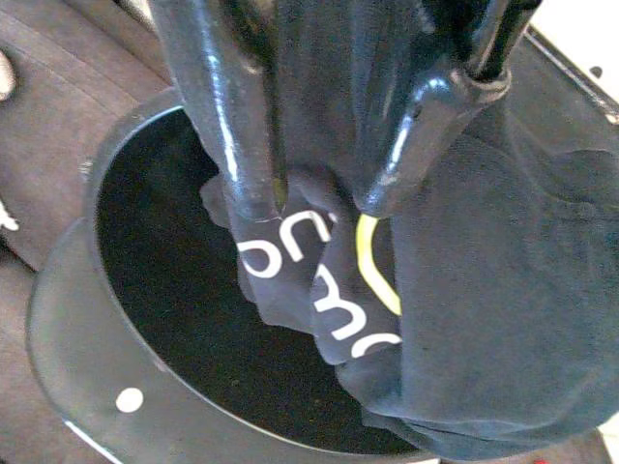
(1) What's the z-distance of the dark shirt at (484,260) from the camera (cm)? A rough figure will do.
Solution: 12 cm
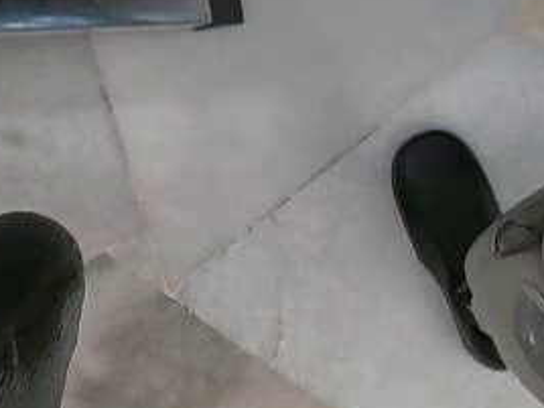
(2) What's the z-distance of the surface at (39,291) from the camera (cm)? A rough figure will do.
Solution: 8 cm
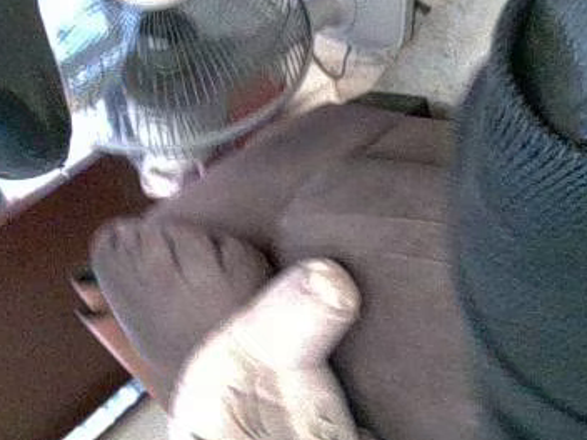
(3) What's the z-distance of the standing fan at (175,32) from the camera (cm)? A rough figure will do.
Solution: 67 cm
